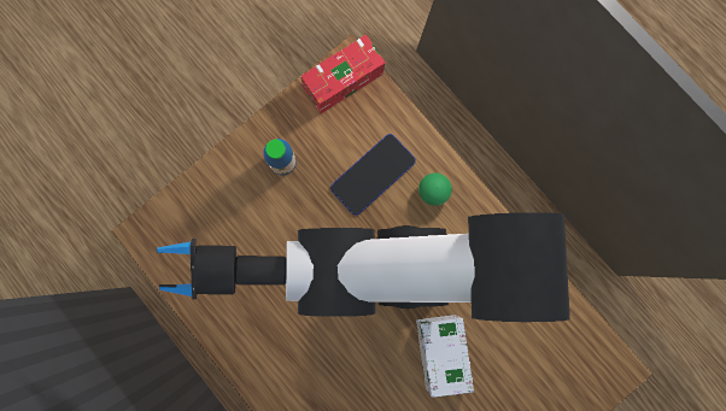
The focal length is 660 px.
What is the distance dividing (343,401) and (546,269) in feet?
1.790

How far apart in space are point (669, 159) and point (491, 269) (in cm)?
58.7

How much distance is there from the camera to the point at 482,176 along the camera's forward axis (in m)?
1.821

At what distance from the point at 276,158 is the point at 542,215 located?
46.3cm

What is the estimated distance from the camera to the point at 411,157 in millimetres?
1178

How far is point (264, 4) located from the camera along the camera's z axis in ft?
6.056

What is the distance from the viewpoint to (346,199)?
3.831 feet

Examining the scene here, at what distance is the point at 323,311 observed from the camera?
873 millimetres

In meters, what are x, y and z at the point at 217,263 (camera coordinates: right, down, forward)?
(-0.195, 0.078, 0.876)

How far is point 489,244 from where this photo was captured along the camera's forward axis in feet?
2.440

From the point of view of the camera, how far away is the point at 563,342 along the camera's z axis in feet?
3.826

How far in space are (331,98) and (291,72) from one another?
0.745 meters

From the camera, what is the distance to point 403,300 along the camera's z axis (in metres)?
0.849

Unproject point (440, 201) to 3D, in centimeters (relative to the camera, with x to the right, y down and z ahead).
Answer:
(13.2, -0.6, 113.8)

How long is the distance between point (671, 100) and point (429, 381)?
1.872ft

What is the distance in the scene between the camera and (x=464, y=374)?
108.2 centimetres

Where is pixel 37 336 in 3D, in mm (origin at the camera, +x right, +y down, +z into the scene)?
(-555, 225, 1098)

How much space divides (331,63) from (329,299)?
445 mm
